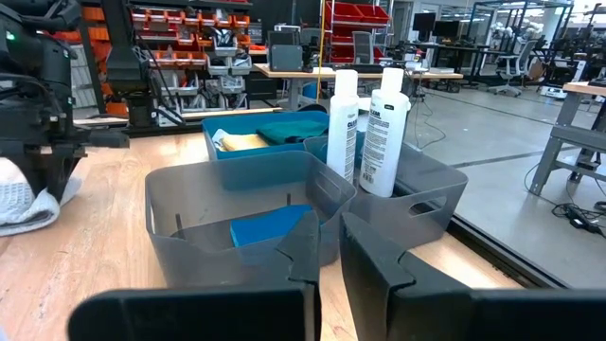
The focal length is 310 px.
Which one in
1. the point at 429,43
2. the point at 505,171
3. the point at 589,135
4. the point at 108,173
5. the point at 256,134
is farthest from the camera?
the point at 429,43

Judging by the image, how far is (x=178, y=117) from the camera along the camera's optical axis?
721mm

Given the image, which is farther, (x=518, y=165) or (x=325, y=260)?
(x=518, y=165)

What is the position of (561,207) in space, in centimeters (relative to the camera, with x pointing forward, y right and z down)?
(211.5, 179.4, 24.1)

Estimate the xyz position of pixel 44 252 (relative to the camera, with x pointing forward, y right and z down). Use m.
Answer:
(0.327, -0.280, 0.085)

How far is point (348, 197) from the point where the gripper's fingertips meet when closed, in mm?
217

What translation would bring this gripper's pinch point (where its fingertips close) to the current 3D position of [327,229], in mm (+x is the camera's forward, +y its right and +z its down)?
(192, 12, 37)

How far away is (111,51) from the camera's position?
1.918ft

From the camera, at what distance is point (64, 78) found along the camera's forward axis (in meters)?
0.37

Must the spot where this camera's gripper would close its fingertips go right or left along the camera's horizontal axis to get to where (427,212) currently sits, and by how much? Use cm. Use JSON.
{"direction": "right", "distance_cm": 12.7}

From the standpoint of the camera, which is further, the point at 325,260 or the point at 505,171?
the point at 505,171

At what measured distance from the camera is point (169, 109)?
2.337 ft

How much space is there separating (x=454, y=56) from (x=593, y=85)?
3.55m

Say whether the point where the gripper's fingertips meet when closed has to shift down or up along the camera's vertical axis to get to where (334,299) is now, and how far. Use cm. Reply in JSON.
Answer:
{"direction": "down", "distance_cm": 9.9}

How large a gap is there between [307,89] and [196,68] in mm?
1552

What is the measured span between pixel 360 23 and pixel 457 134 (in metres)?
2.29

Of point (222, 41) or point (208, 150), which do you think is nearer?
point (208, 150)

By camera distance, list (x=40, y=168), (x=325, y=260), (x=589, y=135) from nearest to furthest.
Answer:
(x=325, y=260) → (x=40, y=168) → (x=589, y=135)

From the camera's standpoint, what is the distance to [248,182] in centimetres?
39.0

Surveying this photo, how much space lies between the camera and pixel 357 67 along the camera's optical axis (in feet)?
8.25

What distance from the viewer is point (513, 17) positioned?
474.1cm

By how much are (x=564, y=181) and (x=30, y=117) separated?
3.32m

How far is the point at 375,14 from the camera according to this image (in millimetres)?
4702

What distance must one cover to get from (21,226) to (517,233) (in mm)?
2213

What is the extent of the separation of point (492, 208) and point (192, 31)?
2493mm

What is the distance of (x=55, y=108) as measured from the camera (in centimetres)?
35.6

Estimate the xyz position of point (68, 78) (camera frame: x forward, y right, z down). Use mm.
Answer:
(382, -297, -120)
